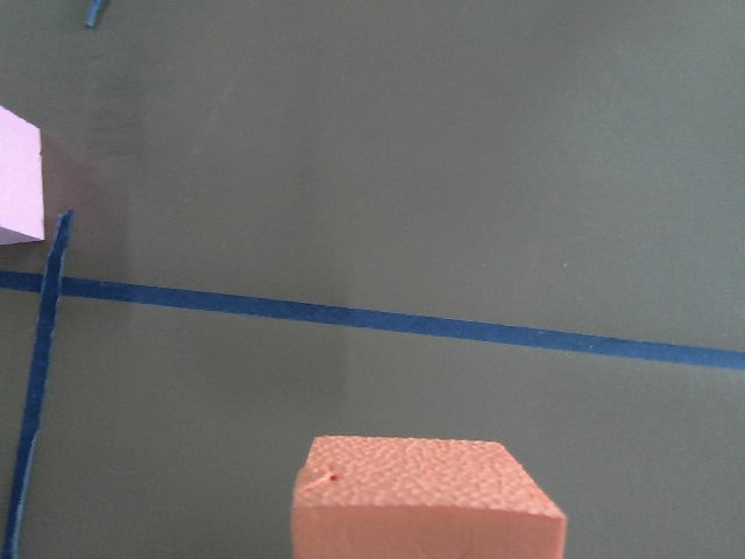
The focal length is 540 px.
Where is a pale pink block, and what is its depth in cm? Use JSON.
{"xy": [376, 497], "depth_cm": 9.2}
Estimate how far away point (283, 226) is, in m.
0.293
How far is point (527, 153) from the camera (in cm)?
30.1
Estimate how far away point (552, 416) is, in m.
0.285
